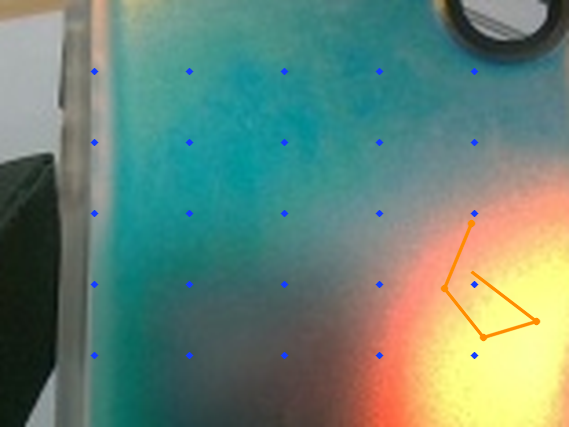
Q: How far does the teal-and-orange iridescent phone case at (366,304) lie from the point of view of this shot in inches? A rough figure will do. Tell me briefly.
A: It's about 3in away.
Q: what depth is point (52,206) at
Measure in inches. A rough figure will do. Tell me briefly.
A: Estimated at 3in.
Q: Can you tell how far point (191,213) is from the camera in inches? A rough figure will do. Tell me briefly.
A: The camera is 3in from point (191,213).
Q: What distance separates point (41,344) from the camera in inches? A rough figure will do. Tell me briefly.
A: It's 3in away.
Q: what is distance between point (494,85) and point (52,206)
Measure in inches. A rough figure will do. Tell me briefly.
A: approx 2in
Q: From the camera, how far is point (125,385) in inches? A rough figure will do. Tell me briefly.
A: Somewhere near 3in.
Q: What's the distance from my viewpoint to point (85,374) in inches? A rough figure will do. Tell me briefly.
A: Roughly 3in.
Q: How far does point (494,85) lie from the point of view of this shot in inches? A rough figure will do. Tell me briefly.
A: The camera is 4in from point (494,85).
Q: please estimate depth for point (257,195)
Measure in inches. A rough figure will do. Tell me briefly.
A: That's 3in.
